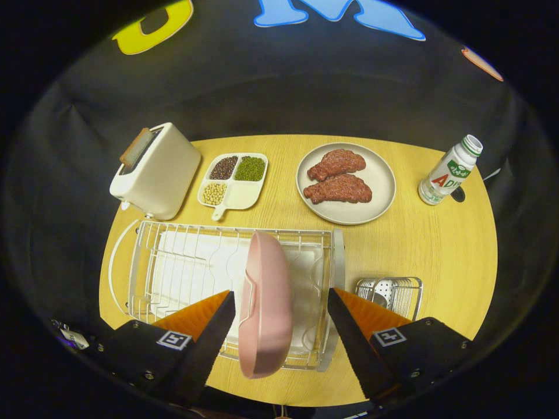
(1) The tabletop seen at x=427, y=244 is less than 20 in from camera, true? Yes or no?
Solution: yes
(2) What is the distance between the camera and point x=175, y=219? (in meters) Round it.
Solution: about 0.42 m
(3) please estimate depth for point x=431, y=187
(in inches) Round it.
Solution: about 11 in
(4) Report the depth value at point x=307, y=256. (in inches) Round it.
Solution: about 12 in
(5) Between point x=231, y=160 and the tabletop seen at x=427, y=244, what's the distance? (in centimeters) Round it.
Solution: about 49 cm
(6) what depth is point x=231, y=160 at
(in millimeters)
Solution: about 459 mm
